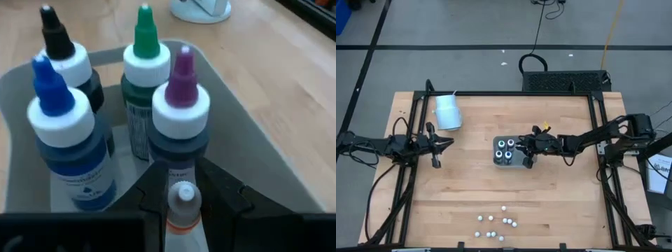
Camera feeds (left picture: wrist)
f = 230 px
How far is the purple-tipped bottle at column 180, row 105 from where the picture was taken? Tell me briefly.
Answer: 10.3 centimeters, roughly.
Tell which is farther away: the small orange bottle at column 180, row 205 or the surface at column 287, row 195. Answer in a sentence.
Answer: That would be the surface at column 287, row 195.
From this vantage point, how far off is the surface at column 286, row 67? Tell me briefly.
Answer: Somewhere near 29.5 centimeters.
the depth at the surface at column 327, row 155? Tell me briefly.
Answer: Looks like 21.1 centimeters.
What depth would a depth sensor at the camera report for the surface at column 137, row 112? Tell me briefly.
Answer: 14.4 centimeters, roughly.
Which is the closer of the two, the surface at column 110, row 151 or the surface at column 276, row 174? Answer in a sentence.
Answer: The surface at column 276, row 174 sits closer.
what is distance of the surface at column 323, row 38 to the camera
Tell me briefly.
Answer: Somewhere near 34.3 centimeters.
